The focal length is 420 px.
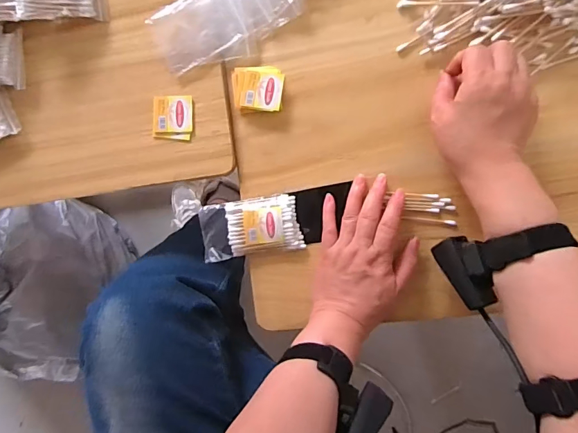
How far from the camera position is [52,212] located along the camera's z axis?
0.906m

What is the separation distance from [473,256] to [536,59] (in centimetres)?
21.5

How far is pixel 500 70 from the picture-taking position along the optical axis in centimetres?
38.7

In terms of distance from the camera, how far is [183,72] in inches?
18.04

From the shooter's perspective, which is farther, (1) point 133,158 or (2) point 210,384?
(1) point 133,158

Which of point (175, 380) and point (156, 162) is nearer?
point (175, 380)

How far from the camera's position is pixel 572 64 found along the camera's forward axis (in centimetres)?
43.5

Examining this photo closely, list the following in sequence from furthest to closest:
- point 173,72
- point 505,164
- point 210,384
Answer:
point 173,72
point 210,384
point 505,164

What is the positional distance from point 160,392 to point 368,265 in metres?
0.232

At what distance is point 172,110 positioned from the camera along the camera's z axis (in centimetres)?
46.2

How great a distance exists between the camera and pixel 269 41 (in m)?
0.456

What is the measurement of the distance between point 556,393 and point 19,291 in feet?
2.845

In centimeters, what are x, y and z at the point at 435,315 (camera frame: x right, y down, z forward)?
(16.0, 10.9, 46.9)

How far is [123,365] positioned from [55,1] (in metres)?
0.393

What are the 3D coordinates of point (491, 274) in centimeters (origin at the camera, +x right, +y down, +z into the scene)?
(18.1, 5.2, 38.6)

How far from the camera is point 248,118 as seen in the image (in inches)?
18.40

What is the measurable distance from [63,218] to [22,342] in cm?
26.9

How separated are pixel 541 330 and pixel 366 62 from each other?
0.987ft

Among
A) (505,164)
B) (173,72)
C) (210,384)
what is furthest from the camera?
(173,72)

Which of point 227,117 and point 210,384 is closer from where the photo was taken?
point 210,384

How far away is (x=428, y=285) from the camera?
46.3 cm

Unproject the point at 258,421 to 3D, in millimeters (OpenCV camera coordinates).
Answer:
(-22, 149, 304)

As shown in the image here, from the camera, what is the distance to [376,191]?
1.460ft
